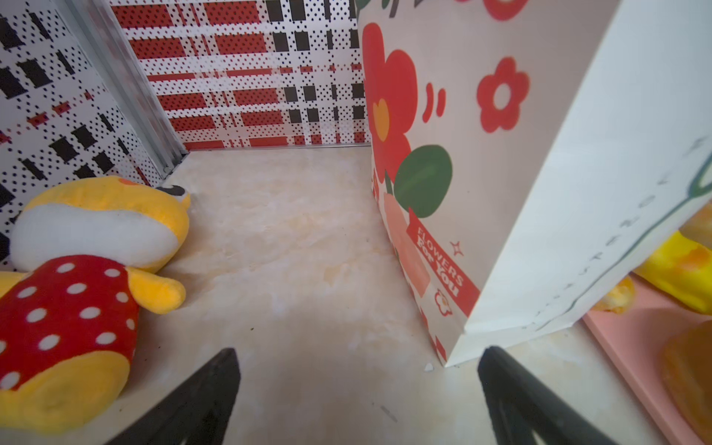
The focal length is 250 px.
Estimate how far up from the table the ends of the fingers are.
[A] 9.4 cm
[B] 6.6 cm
A

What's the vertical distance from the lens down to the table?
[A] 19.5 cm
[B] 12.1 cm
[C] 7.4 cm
A

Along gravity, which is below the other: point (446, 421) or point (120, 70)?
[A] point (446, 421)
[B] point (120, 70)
A

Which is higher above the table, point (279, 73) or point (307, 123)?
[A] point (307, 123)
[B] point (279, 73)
B

